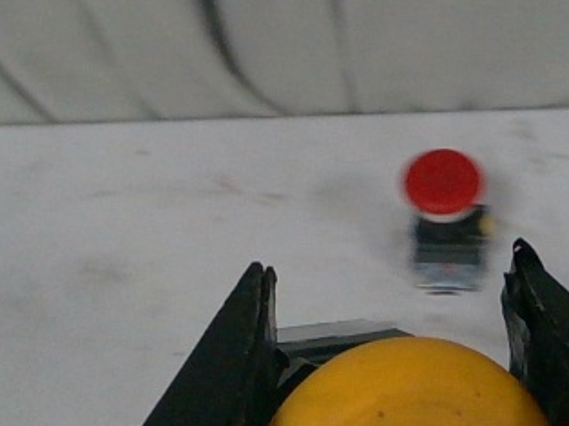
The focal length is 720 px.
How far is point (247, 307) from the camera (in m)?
0.09
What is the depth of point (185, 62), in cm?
44.3
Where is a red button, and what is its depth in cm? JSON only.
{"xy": [441, 180], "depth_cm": 33.8}
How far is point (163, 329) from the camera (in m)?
0.40
